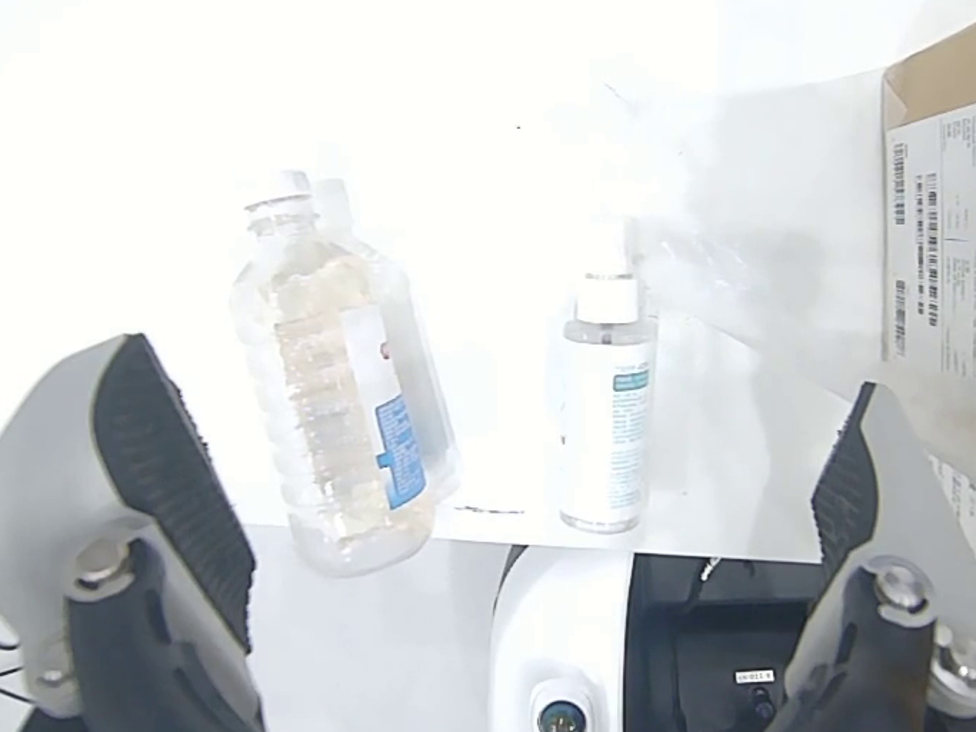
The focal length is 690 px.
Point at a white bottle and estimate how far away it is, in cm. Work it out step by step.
Position in the image: (305, 310)
Endpoints: (271, 178), (376, 568)
Apparent span = sqrt((376 - 271)**2 + (568 - 178)**2) = 404 px
True span ~ 17.5 cm
Depth = focal length * true span / apparent span = 690 * 17.5 / 404 = 29.9 cm
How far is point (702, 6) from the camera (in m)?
0.29
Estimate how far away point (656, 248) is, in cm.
31.7
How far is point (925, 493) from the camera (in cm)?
10.1
